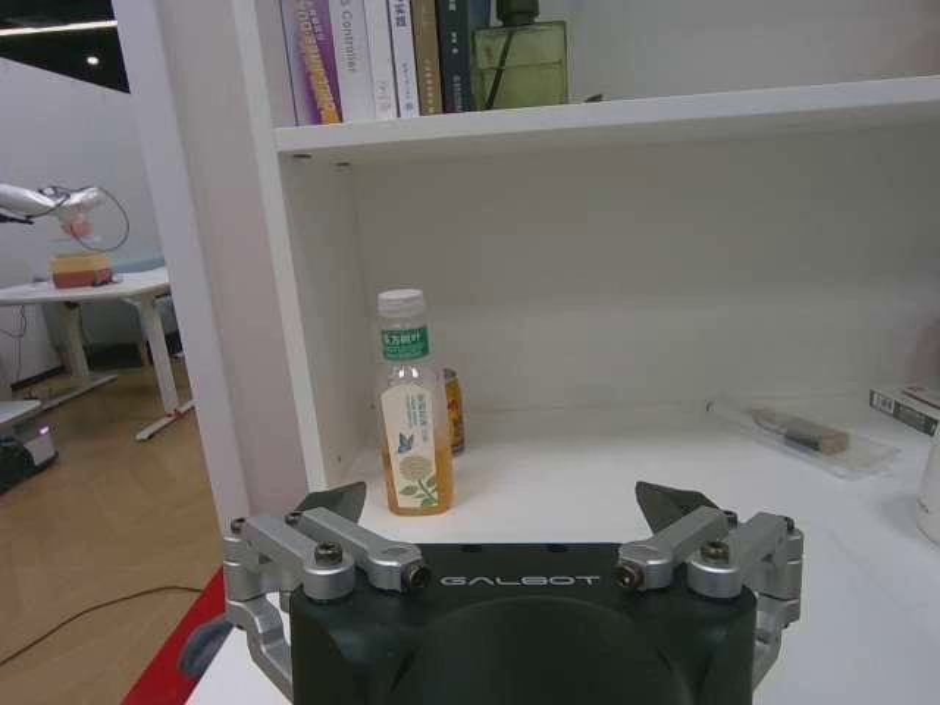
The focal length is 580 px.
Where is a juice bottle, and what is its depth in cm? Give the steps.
Pixel: (413, 404)
Endpoints: (399, 289), (422, 514)
Span in pixels = sqrt((422 - 399)**2 + (514 - 289)**2) = 226 px
Physical span ~ 20.4 cm
Depth = focal length * physical span / span in pixels = 580 * 20.4 / 226 = 52.4 cm
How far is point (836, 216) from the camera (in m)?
0.689
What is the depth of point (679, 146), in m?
0.676
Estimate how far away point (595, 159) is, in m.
0.684
